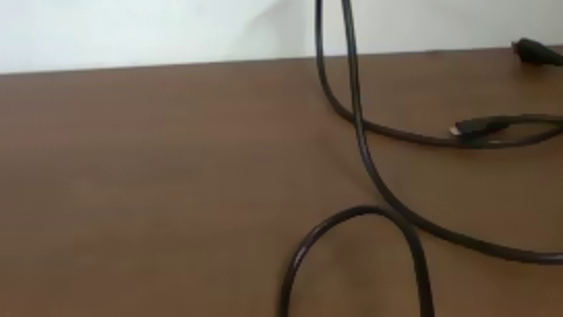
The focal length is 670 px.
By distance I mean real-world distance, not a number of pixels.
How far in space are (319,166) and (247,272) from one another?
113 millimetres

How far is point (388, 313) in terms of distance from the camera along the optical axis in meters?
0.339

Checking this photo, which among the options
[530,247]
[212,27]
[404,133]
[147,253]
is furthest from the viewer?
[212,27]

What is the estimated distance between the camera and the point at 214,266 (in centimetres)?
38.3

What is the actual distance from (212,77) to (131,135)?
110 millimetres

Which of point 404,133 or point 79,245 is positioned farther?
point 404,133

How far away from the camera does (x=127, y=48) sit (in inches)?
24.76

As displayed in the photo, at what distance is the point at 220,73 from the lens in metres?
0.610

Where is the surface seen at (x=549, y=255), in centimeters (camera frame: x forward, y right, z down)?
(35.9, 14.7, 5.3)

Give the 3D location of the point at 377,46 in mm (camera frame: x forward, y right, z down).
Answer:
(620, 91, -105)

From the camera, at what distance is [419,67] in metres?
0.592

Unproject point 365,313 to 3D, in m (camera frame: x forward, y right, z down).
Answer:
(0.340, 0.043, 0.078)

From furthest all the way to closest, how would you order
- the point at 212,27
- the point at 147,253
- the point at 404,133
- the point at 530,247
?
the point at 212,27 → the point at 404,133 → the point at 147,253 → the point at 530,247

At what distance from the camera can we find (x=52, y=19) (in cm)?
61.5

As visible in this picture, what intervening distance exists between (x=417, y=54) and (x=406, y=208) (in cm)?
24.7

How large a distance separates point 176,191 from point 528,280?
228mm

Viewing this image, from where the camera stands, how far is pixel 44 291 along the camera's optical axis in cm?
37.8

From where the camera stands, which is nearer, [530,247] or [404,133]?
[530,247]

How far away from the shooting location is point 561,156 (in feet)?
1.472

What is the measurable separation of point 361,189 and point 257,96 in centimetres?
16.2

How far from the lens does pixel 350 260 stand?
0.377 metres

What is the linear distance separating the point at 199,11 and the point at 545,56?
0.309m
